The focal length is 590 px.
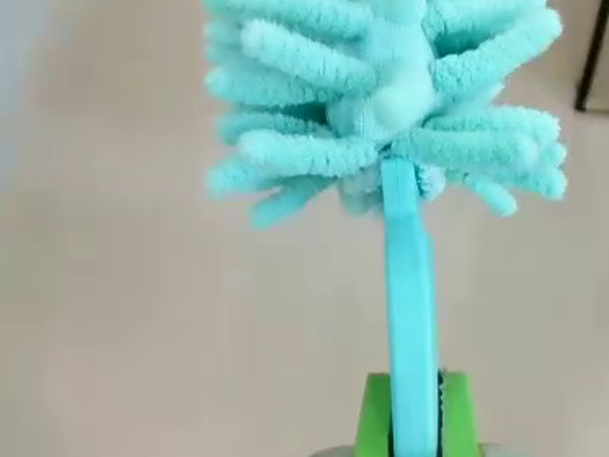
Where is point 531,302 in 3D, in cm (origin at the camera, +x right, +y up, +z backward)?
(19.2, -6.3, -47.5)

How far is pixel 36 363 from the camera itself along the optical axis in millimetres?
365

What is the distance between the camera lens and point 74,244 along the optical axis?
1.182ft

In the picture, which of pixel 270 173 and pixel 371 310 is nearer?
pixel 270 173

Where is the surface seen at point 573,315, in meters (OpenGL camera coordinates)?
(0.243, -0.078, -0.494)

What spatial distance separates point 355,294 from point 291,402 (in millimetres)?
93

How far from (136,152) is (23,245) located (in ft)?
0.308

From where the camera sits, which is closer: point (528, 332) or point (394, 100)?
point (394, 100)

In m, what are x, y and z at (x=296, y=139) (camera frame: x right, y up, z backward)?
(-0.002, 0.019, -0.126)

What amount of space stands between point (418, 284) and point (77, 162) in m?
0.293

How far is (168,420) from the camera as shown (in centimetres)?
40.0

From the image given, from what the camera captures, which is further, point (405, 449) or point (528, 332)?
point (528, 332)

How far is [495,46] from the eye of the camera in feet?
0.405

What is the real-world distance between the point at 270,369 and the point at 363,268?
99 millimetres

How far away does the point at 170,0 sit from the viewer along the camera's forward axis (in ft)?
1.148

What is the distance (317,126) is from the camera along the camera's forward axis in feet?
0.438

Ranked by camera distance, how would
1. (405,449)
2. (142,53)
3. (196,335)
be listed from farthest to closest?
(196,335) > (142,53) > (405,449)

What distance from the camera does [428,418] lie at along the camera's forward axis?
0.365ft

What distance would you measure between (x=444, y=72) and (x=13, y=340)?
34.2 centimetres

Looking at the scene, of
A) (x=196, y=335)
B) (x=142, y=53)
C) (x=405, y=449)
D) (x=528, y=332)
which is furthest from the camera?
(x=528, y=332)

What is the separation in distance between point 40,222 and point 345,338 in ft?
0.751

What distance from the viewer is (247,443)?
0.422 metres

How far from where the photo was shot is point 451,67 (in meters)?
0.123
